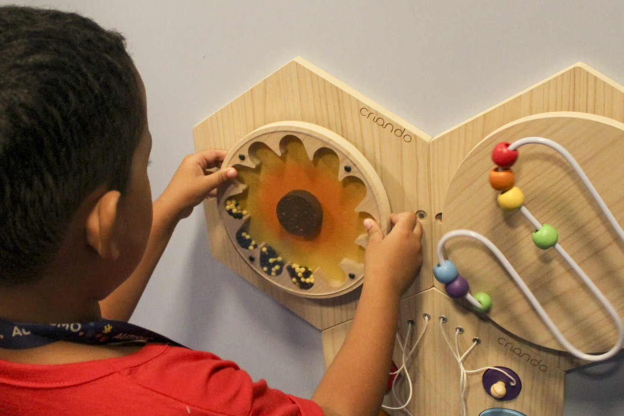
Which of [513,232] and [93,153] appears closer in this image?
[93,153]

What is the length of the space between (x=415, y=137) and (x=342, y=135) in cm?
8

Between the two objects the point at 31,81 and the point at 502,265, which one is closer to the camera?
the point at 31,81

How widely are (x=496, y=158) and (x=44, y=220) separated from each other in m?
0.38

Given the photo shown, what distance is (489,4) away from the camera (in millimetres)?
605

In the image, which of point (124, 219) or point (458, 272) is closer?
point (124, 219)

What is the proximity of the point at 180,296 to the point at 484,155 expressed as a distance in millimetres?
459

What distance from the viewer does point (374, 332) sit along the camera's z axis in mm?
602

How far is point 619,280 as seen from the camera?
613mm

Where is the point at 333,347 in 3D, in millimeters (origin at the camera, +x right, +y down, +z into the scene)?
(25, 164, 788)

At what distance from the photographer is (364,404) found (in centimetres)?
57

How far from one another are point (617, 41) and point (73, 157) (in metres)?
0.44

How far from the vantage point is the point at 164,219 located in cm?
73

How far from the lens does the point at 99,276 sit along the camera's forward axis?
50cm

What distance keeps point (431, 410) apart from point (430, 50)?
0.40 meters

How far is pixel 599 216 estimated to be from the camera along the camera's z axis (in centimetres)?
60

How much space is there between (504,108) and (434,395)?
330mm

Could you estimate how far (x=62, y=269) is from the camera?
1.55 feet

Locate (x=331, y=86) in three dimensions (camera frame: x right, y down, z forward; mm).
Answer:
(19, -121, 686)

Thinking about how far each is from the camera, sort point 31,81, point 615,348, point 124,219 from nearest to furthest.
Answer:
point 31,81
point 124,219
point 615,348

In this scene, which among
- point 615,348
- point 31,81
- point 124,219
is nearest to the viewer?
point 31,81

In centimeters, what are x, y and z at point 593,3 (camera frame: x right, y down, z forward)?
(23, -17, 57)

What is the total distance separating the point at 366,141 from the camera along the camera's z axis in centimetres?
69
